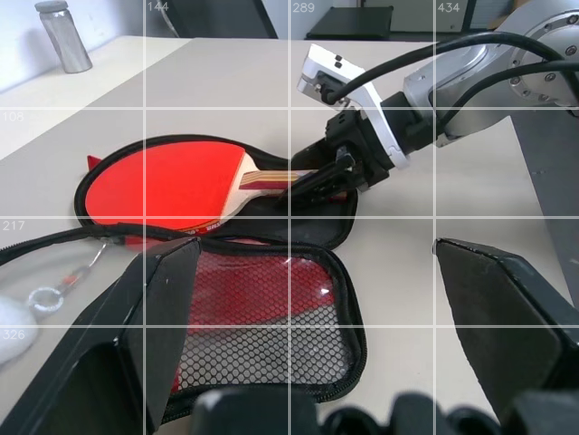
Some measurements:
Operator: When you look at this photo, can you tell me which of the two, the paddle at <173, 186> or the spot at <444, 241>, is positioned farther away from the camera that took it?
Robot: The paddle at <173, 186>.
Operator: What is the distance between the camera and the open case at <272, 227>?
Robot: 12.2 in.
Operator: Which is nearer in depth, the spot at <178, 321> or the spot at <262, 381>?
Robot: The spot at <178, 321>.
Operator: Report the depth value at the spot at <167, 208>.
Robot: 13.0 in.
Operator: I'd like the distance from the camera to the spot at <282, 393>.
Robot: 2.0 in.
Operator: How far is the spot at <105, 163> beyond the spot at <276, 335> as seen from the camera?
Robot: 6.7 in.
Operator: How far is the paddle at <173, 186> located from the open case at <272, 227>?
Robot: 4.7 in.
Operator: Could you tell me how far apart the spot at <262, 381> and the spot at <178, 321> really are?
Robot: 5.4 in.
